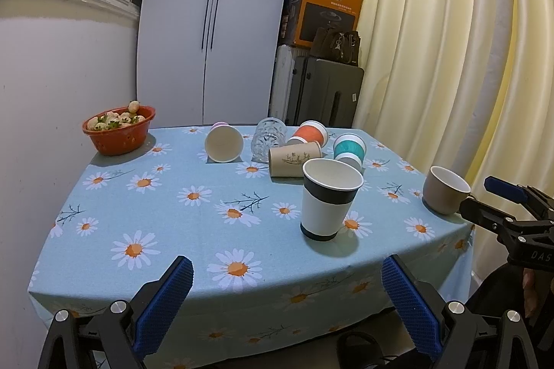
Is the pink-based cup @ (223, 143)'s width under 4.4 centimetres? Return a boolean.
false
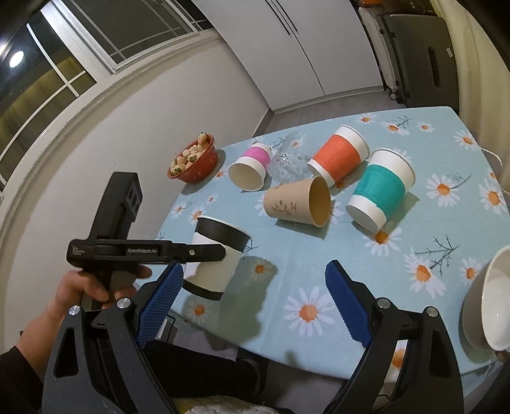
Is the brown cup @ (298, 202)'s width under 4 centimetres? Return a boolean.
false
